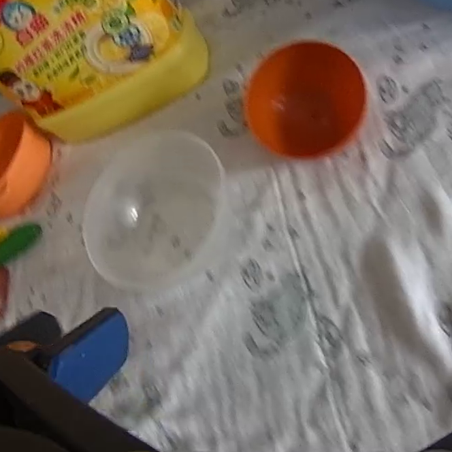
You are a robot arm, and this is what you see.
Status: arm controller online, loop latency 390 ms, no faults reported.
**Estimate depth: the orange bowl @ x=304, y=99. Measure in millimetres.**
284 mm

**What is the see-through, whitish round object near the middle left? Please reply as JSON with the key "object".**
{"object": "bowl"}

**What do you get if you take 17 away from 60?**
Taking 17 away from 60 leaves 43.

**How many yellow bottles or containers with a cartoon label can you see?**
There is one yellow container with a cartoon label.

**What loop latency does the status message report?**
The reported loop latency is 390 ms.

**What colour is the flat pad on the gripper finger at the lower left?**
The pad on the gripper finger is blue.

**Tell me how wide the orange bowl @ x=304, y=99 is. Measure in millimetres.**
66 mm

